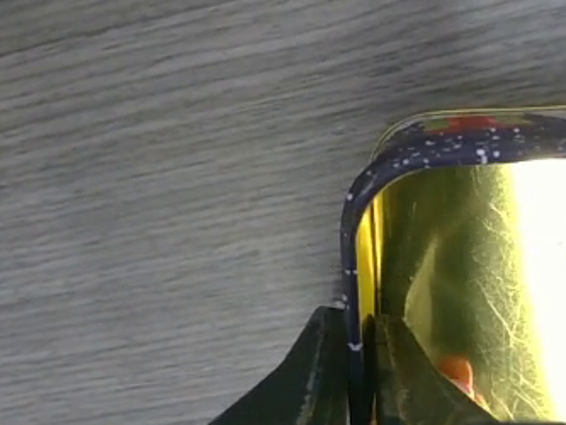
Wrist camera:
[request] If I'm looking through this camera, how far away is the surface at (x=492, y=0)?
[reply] around 13.4 centimeters
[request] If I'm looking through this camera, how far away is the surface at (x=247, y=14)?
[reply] around 14.6 centimeters
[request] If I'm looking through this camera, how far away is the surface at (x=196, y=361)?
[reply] around 16.9 centimeters
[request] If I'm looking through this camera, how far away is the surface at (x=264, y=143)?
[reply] around 15.2 centimeters
